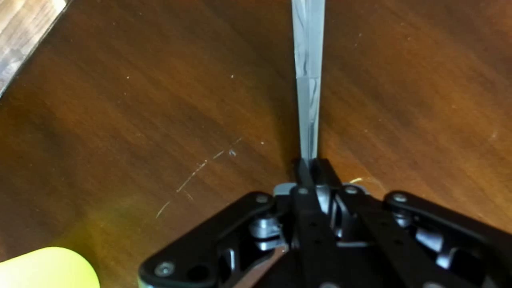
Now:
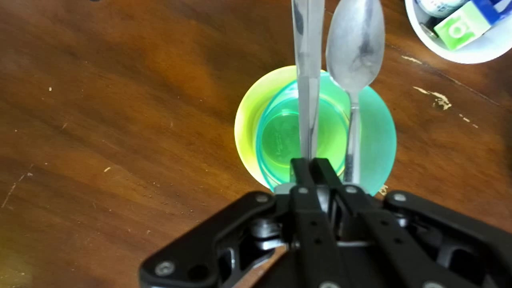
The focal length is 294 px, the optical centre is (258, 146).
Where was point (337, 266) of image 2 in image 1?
on the gripper
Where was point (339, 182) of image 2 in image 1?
on the gripper
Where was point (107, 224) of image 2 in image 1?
hidden
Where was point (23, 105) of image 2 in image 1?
[255, 35]
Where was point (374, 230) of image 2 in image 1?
on the gripper
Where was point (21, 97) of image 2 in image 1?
[255, 21]
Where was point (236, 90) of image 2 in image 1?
out of view
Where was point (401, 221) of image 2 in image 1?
on the gripper
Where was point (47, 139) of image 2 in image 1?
[275, 102]
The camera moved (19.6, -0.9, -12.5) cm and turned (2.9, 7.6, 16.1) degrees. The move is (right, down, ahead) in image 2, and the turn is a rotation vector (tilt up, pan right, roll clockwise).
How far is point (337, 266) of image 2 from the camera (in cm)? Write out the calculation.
Same point in image 1: it moves with the camera, so can't triangulate
Estimated depth ~ 7.6 cm
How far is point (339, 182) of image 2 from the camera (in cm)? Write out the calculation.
Same point in image 1: it moves with the camera, so can't triangulate
Estimated depth ~ 13.8 cm
